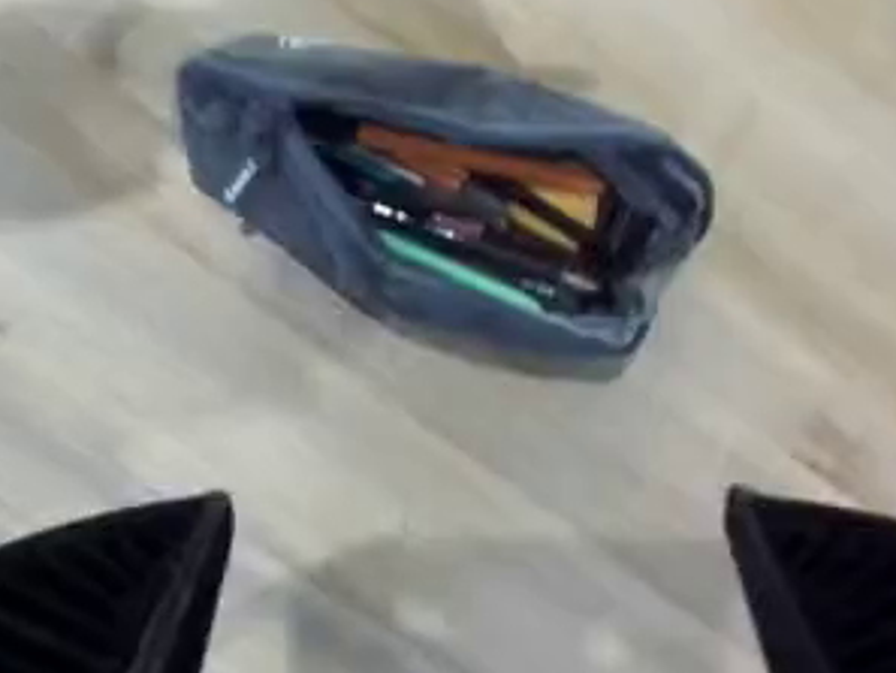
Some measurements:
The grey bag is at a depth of 43.0 cm.
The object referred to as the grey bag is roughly 22.9 cm long.
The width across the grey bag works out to 11.2 cm.
